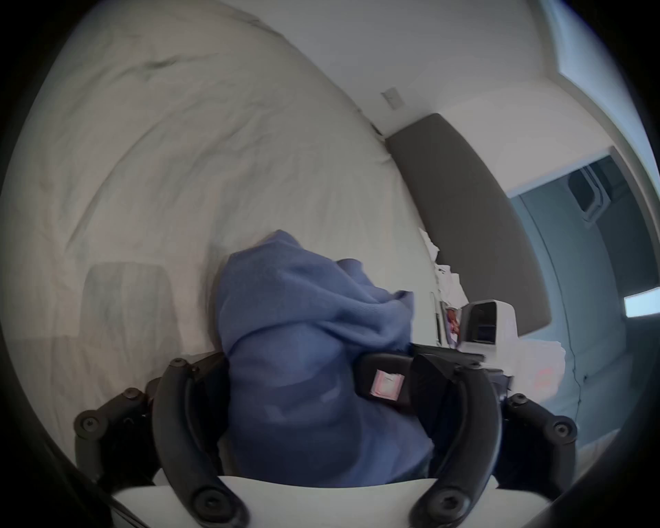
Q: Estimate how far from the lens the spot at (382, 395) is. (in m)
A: 0.103
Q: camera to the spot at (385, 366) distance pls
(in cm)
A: 11.1
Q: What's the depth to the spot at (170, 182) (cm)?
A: 8.0
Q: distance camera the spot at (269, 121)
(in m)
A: 0.172
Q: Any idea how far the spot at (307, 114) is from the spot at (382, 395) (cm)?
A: 37.7
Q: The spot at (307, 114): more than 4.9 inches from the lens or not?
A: yes
